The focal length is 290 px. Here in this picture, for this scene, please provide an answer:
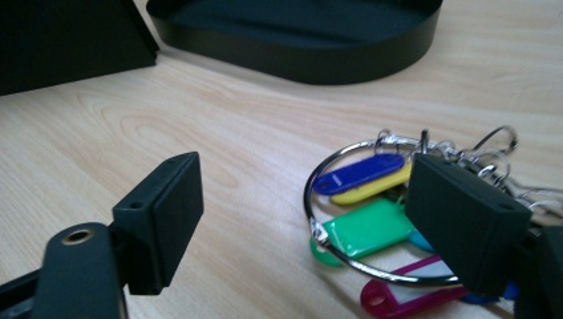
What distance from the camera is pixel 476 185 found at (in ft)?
0.242

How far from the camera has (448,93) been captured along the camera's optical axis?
0.602 ft

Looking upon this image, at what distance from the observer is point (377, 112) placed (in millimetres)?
182

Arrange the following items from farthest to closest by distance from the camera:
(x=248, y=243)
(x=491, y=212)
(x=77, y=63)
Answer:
(x=77, y=63) → (x=248, y=243) → (x=491, y=212)

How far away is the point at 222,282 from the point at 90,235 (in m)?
0.078

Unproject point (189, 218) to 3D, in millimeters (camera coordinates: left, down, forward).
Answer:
(27, 18, 86)

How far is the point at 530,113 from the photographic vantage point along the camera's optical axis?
162 mm

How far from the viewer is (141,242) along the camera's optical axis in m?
0.065

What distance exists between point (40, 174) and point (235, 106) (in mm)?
140

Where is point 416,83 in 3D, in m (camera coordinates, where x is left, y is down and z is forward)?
(-0.092, -0.052, 0.195)

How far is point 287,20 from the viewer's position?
285mm

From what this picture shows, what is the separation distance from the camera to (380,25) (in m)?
0.251

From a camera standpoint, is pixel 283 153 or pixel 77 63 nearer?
pixel 283 153

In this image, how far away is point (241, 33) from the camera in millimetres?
284

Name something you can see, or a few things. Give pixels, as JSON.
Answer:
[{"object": "metal ring", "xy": [308, 200]}]

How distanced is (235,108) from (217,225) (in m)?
0.093

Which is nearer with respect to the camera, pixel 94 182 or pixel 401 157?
pixel 401 157

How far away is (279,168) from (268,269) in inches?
2.26
